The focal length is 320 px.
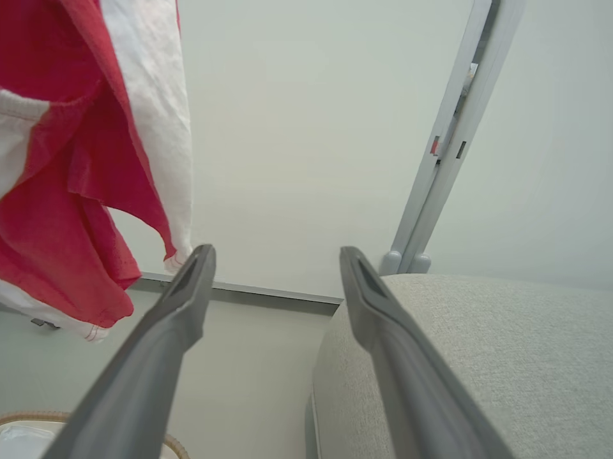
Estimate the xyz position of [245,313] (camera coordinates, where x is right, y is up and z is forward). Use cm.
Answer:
(-15.8, -21.9, 79.6)

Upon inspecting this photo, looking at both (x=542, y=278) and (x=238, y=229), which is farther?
(x=542, y=278)

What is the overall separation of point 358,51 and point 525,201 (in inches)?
18.44

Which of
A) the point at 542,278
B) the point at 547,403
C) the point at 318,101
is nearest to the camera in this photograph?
the point at 547,403

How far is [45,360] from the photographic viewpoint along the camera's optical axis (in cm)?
56.1

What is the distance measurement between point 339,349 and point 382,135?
16.27 inches

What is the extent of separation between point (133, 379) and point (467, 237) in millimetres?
786

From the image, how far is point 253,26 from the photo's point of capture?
0.52m

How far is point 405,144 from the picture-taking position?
64.2cm

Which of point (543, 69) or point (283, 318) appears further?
point (283, 318)

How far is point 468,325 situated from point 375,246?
37.8 centimetres

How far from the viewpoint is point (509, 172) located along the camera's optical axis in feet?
2.22

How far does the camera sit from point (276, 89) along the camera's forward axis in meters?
0.58

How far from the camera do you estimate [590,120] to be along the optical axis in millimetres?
641

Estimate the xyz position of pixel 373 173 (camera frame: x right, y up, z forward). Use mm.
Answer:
(136, 116, 663)

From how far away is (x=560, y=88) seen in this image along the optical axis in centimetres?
61.0

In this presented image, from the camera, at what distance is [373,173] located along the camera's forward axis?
66.3cm

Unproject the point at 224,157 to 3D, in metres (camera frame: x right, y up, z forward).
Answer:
(-0.168, 0.147, 0.625)

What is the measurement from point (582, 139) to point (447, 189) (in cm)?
26.2

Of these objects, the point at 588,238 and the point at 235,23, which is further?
the point at 588,238

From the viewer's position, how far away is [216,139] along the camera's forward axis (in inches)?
23.91

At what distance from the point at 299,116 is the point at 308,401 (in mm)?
557

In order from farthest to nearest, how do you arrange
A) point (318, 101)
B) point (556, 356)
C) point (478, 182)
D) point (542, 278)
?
point (542, 278) → point (478, 182) → point (318, 101) → point (556, 356)
